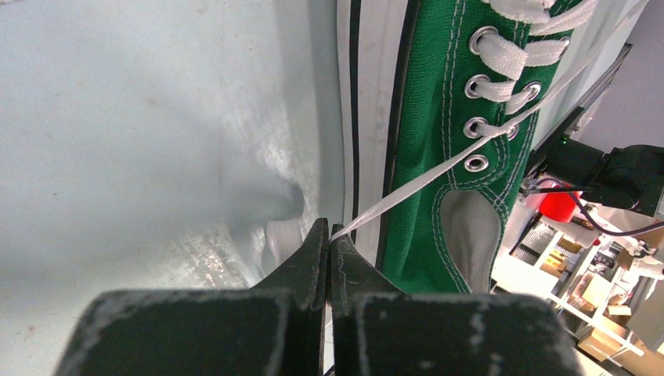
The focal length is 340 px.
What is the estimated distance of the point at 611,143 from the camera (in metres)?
0.74

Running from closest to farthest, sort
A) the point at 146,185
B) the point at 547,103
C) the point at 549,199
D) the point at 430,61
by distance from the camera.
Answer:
the point at 146,185
the point at 430,61
the point at 547,103
the point at 549,199

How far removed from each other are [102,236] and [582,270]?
15.088ft

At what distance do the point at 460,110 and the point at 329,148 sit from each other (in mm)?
54

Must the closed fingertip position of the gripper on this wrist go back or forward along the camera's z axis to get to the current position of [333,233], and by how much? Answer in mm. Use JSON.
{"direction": "back", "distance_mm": 23}

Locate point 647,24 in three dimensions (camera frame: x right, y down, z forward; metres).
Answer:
(0.550, -0.288, 0.588)

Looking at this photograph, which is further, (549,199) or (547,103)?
(549,199)

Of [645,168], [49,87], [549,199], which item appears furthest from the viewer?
[549,199]

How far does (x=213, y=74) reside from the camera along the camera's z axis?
88 millimetres

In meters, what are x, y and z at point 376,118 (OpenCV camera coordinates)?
(0.015, -0.026, 0.124)

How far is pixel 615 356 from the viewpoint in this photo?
10.480ft

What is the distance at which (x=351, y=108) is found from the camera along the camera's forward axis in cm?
12.3

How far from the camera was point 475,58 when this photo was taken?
0.388ft

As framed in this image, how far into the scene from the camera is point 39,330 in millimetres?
90

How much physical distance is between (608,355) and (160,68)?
4458 mm

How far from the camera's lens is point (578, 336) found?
341.7cm

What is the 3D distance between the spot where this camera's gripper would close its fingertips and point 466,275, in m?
0.08

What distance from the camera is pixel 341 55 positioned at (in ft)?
0.37

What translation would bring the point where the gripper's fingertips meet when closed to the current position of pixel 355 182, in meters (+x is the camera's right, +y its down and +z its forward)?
(0.012, -0.021, 0.002)

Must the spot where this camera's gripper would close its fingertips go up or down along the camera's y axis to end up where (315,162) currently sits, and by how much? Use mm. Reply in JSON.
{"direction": "up", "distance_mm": 28}

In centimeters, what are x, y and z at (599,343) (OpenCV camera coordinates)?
(259.4, 151.4, 326.3)

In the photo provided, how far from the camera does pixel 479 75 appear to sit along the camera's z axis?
0.401 feet

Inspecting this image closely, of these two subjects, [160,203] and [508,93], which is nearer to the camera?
[160,203]

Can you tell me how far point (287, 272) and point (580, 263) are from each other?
4.58 m

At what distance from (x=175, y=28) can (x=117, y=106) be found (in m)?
0.02

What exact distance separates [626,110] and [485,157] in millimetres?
772
